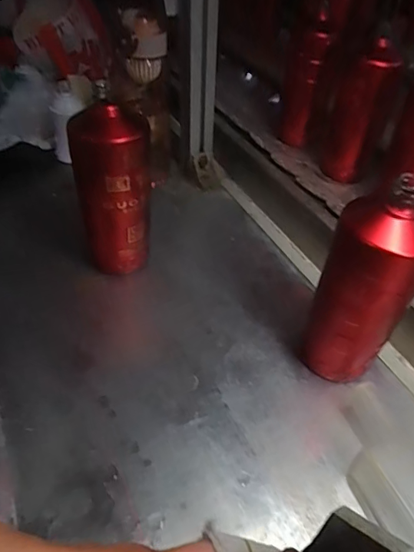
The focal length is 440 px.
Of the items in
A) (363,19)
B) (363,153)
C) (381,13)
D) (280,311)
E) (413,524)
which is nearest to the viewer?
(413,524)

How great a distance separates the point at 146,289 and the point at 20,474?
0.851 ft

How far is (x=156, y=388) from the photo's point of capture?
1.408 feet

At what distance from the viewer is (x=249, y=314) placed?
519mm

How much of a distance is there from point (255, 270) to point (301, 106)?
0.387 metres

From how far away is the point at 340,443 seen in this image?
0.394 meters

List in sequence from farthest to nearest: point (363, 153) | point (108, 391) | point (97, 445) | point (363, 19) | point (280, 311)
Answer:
point (363, 19) > point (363, 153) > point (280, 311) > point (108, 391) > point (97, 445)

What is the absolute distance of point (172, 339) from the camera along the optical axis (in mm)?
480

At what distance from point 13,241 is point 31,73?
0.350m

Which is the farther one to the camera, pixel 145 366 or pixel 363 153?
pixel 363 153

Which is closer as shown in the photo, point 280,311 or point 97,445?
point 97,445

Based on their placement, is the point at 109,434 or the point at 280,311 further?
the point at 280,311

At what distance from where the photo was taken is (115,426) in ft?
1.295

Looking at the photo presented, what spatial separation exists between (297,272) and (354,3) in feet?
2.886

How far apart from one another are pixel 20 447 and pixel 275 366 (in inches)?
10.07

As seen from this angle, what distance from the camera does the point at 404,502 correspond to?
0.319 metres

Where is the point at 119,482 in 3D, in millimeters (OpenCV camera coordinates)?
(-73, 172, 359)

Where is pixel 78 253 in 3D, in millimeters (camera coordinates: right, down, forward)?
(-164, -28, 558)

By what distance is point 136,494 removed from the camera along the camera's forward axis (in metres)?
0.353

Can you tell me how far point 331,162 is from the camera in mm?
727

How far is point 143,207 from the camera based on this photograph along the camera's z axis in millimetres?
488

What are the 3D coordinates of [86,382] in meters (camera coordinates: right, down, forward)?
(-0.119, 0.105, 0.431)

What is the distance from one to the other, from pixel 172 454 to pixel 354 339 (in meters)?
0.195
